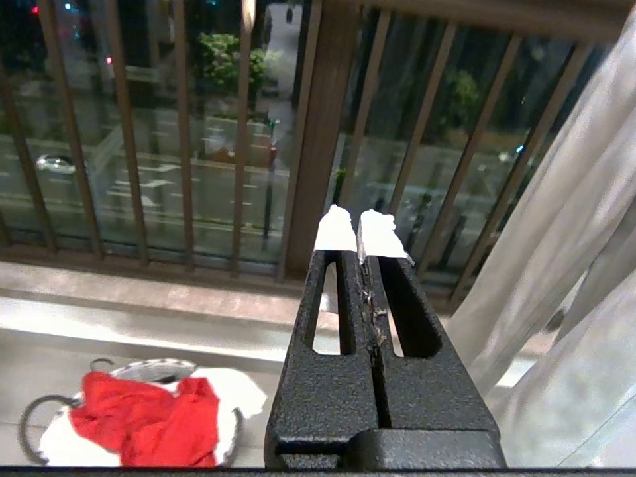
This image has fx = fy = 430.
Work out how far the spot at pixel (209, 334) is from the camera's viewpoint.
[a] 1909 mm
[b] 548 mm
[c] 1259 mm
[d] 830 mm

c

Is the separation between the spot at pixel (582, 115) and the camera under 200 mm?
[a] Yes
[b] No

b

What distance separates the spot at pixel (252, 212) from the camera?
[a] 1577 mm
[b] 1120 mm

b

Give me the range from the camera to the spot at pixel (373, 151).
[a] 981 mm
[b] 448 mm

a

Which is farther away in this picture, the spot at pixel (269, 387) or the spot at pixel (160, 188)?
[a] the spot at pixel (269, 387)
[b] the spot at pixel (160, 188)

a

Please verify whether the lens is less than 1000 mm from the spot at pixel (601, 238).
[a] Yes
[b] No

a

